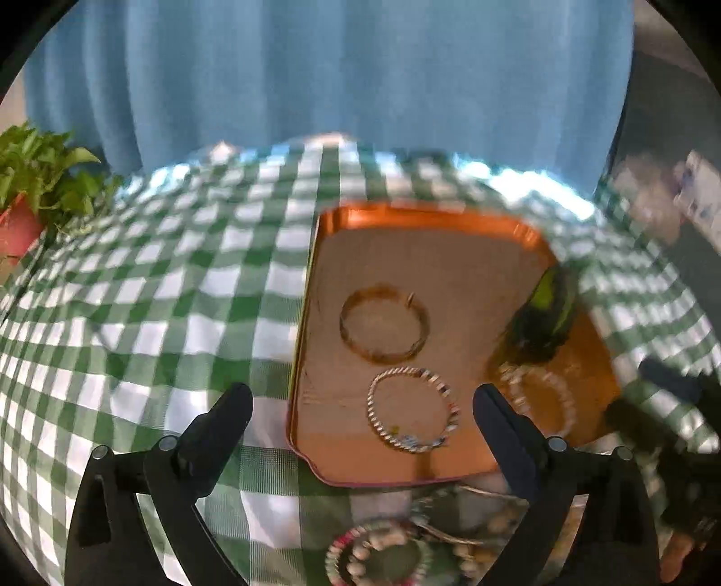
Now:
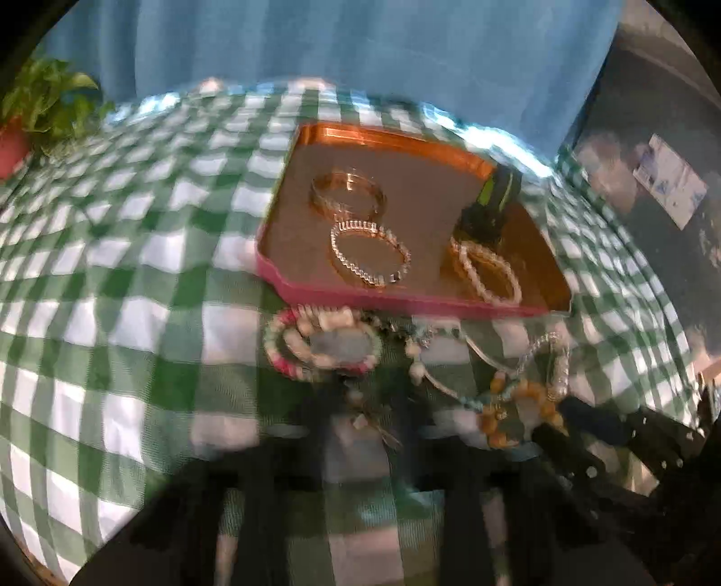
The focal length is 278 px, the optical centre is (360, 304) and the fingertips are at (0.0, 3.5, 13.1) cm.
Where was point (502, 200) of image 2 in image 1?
[564, 311]
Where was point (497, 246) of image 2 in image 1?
[552, 358]
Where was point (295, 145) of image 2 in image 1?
[317, 240]
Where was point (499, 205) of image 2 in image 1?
[559, 317]
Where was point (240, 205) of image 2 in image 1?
[263, 351]
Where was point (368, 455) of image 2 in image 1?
out of view
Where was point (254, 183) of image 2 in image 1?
[276, 313]
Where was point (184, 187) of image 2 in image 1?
[198, 323]
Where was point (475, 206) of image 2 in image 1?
[529, 310]
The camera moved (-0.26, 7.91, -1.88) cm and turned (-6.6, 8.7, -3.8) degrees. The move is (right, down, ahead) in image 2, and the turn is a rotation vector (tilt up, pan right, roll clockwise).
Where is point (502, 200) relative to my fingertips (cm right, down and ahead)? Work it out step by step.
In image 1: (564, 311)
Lens distortion: too large to triangulate
Depth by eye ≈ 18.1 cm
Right of the camera ≈ 10.8 cm
Down from the camera ≈ -7.9 cm
From the fingertips = (right, down, depth) − fingertips = (10.8, -7.9, 18.1) − (0.0, 3.5, 13.1) = (10.8, -11.4, 5.0) cm
Between the fingers? no
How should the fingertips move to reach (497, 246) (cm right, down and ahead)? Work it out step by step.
In image 1: (552, 358)
Lens distortion: too large to triangulate
Depth by eye ≈ 21.9 cm
Right of the camera ≈ 12.0 cm
Down from the camera ≈ -5.1 cm
From the fingertips = (right, down, depth) − fingertips = (12.0, -5.1, 21.9) − (0.0, 3.5, 13.1) = (12.0, -8.6, 8.8) cm
Between the fingers? no
